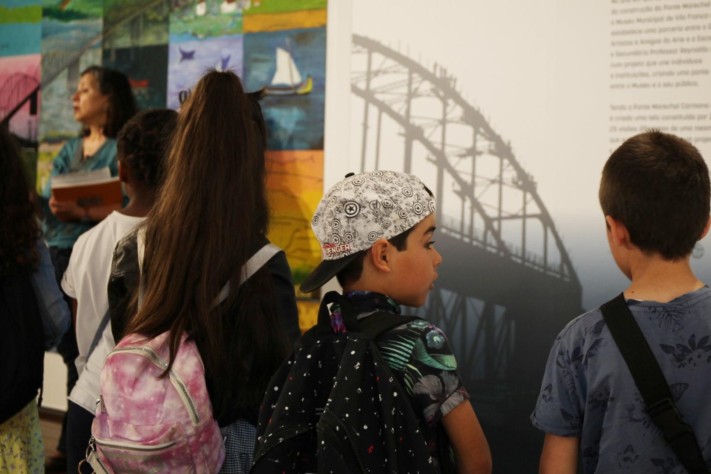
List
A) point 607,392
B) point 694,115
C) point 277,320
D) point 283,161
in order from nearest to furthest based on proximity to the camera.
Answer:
point 607,392, point 277,320, point 694,115, point 283,161

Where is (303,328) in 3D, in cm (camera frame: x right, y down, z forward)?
(-25, 43, 322)

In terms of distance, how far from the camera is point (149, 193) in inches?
87.7

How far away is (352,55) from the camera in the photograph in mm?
3014

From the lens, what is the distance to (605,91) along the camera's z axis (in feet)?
8.31

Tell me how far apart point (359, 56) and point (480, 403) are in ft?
5.16

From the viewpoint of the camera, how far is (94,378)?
6.81ft

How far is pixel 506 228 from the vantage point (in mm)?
2707

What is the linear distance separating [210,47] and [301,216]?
3.28ft

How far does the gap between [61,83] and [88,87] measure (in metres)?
0.26

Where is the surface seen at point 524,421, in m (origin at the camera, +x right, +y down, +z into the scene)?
(0.67, 0.73, 2.69)

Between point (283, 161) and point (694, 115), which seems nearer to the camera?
point (694, 115)

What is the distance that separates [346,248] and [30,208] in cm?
118

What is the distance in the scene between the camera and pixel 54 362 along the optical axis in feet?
13.2

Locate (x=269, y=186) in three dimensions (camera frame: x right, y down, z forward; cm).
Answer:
(-42, -25, 330)

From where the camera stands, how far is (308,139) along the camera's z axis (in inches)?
124

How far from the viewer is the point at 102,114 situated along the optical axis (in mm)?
3707

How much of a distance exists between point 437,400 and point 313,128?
1997mm

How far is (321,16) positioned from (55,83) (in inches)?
68.1

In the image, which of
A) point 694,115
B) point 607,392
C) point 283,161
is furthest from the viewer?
point 283,161

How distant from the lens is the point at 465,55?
2773 mm

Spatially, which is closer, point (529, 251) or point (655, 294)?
point (655, 294)

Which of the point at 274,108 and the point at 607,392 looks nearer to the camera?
the point at 607,392
